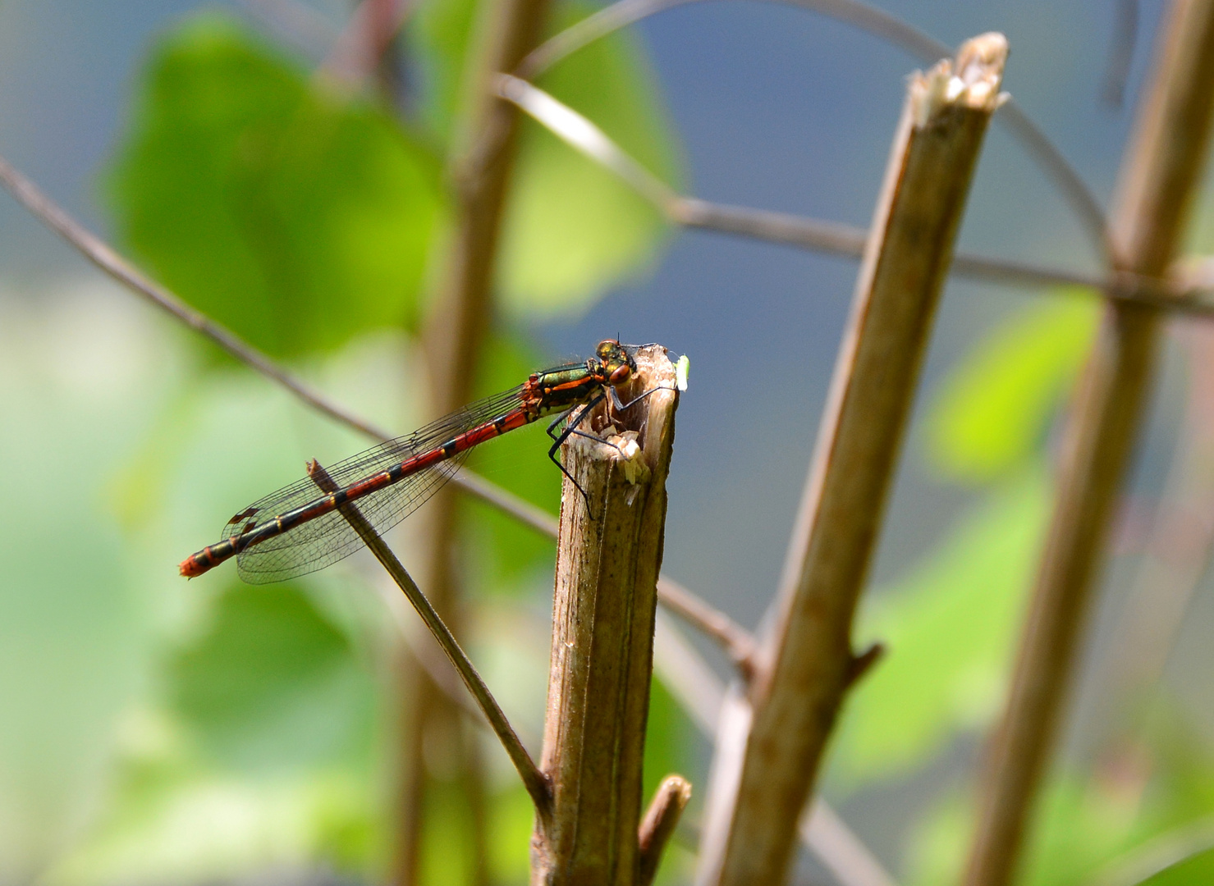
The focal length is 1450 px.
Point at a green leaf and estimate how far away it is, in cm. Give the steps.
Location: (271, 194)
Opposite edges: (144, 78), (412, 321)
Apparent size = sqrt((412 - 144)^2 + (321 - 78)^2) = 362 px
Physical size: about 3.1 cm
Distance from the camera = focal length * physical size / apparent size = 1450 * 3.1 / 362 = 12.4 cm
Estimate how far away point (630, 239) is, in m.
0.14
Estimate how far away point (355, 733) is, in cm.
13.9
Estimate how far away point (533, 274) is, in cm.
14.7
